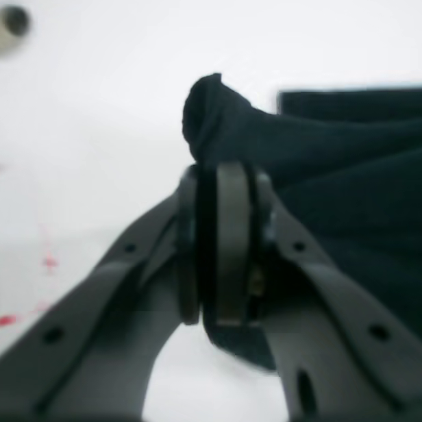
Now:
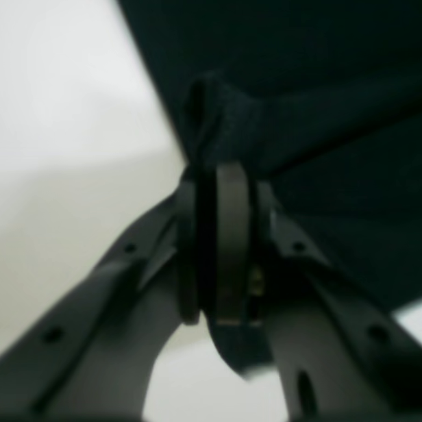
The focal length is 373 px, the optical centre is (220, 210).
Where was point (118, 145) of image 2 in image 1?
[187, 386]
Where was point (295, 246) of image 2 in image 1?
on the gripper
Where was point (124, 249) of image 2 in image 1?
on the gripper
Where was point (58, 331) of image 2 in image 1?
on the gripper
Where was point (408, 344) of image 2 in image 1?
on the gripper
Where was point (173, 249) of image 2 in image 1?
on the gripper
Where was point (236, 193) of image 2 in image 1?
on the gripper
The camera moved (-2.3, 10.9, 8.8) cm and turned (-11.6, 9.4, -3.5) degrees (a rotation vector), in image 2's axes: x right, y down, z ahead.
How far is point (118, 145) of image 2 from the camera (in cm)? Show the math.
In image 1: (187, 386)
Lens distortion: small
Without the rotation = (187, 386) rotated by (11.6, -9.4, 3.5) degrees = (120, 300)
Shift in y = 300 - 145 = 155 px
Pixels from centre = 300 - 210 = 90 px
Depth = (focal length · move down - pixels from centre · move ahead) / shift = (373 · 10.9 - 90 · 8.8) / 155 = (4065.7 - 792) / 155 = 3273.7 / 155 = 21.1 cm
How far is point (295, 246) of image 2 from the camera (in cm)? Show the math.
In image 1: it moves with the camera, so can't triangulate
Estimated depth ≈ 8.9 cm
